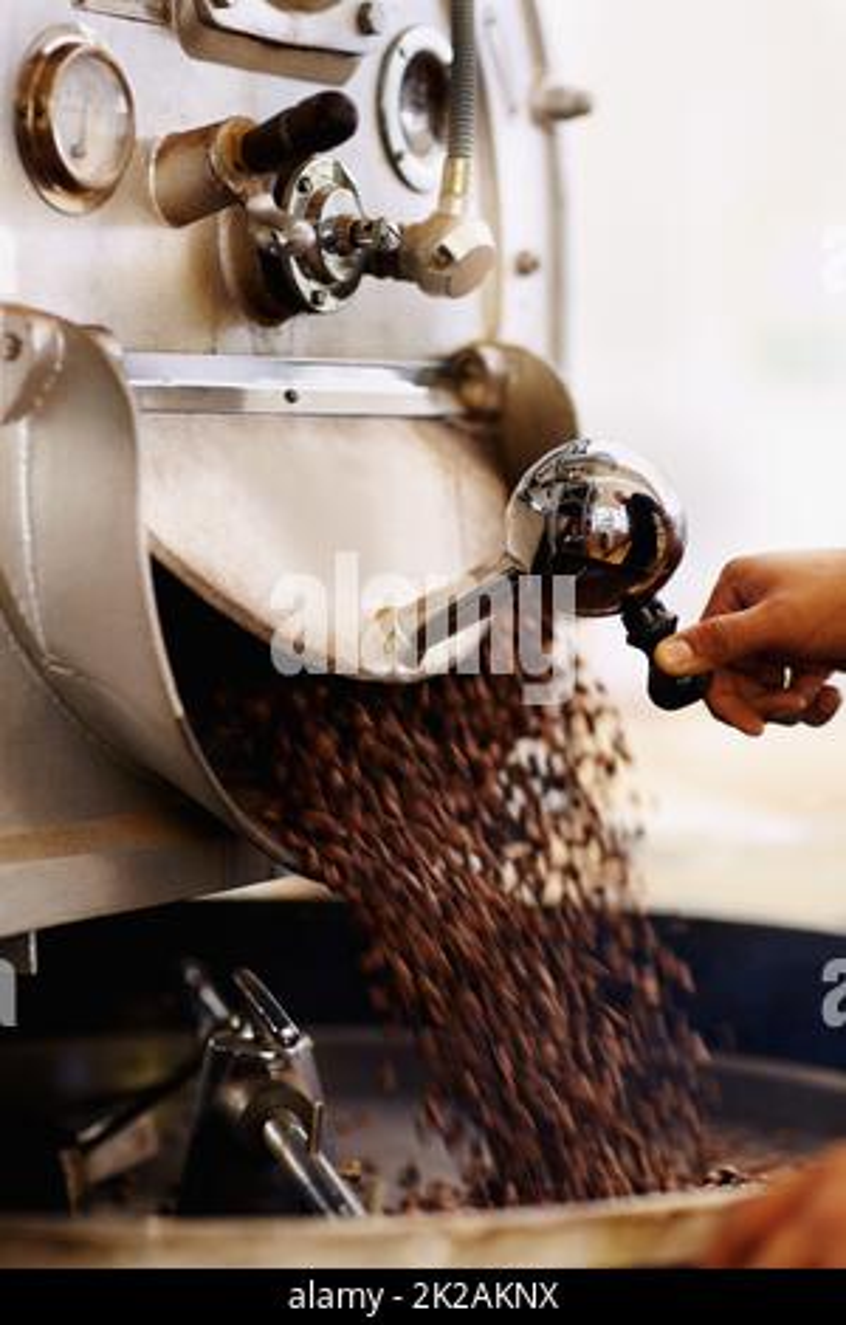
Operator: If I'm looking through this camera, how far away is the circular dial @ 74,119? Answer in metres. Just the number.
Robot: 1.9
